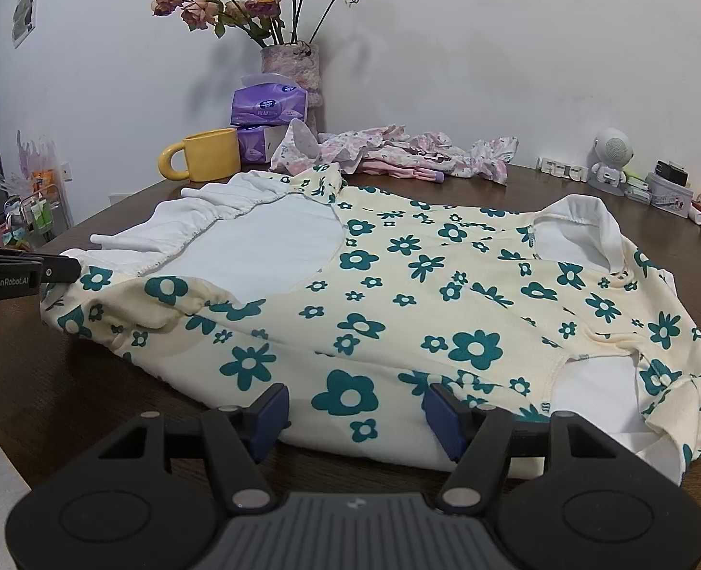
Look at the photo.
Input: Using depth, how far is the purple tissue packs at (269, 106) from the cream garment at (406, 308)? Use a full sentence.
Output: A straight line from the purple tissue packs at (269, 106) to the cream garment at (406, 308) would be 20.1 inches long.
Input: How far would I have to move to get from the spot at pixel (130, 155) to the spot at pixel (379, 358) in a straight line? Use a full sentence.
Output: The Euclidean distance from the spot at pixel (130, 155) to the spot at pixel (379, 358) measures 49.8 inches.
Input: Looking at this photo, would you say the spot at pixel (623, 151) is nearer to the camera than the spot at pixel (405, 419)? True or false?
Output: false
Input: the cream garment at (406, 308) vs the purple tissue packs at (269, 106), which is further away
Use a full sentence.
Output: In terms of distance to the camera, between the cream garment at (406, 308) and the purple tissue packs at (269, 106) the larger belongs to the purple tissue packs.
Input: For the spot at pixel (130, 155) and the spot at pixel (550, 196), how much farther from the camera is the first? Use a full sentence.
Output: Along the optical axis, the spot at pixel (130, 155) is offset behind the spot at pixel (550, 196) by 21.8 inches.
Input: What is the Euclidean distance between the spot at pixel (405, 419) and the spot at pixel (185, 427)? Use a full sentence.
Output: Measured in 3D, the distance from the spot at pixel (405, 419) to the spot at pixel (185, 427) is 3.9 inches.
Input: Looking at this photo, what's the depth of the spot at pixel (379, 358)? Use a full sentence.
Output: The spot at pixel (379, 358) appears at a camera distance of 7.3 inches.
